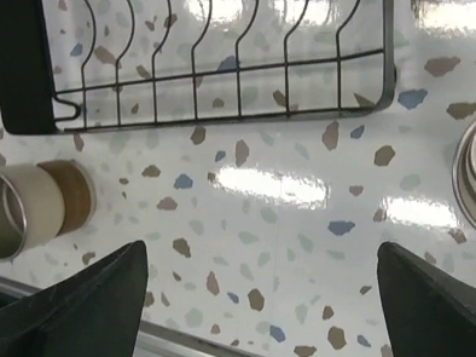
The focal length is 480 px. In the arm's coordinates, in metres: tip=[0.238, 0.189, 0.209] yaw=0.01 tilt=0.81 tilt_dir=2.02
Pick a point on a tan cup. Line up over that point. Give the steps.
Tan cup: pixel (16, 193)
Going straight down, the gripper lands at: (382, 179)
Gap right in the picture ≈ -0.256 m
Gap up in the picture ≈ -0.012 m
Picture right, in the arm's axes = (cos(yaw), sin(yaw)) = (cos(0.01), sin(0.01)) = (1.000, 0.010)
Picture up, in the arm's axes = (-sin(yaw), cos(yaw)) = (-0.010, 1.000)
Move = gap right · picture right + gap up · picture up = -0.256 · (1.000, 0.010) + (-0.012) · (-0.010, 1.000) = (-0.256, -0.015) m
Goal = tip + move = (0.238, 0.189) + (-0.256, -0.015) = (-0.018, 0.174) m
Distance to move = √((-0.256)² + (-0.015)²) = 0.256 m
Lined up to begin with (within 0.02 m)? 0.256 ≥ 0.02, so no
